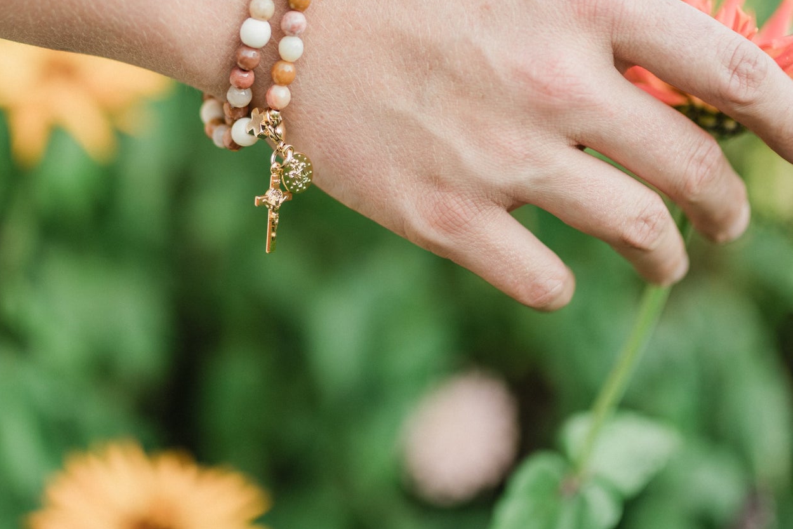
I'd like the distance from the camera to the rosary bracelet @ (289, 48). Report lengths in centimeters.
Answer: It's roughly 27.4 cm from the lens.
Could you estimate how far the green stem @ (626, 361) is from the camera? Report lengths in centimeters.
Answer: About 30.3 cm.
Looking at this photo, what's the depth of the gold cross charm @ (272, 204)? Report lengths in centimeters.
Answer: Somewhere near 29.2 cm.
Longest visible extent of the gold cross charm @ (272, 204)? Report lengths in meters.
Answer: close to 0.020 m
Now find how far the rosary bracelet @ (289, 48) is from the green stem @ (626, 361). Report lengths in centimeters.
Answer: Approximately 10.5 cm.
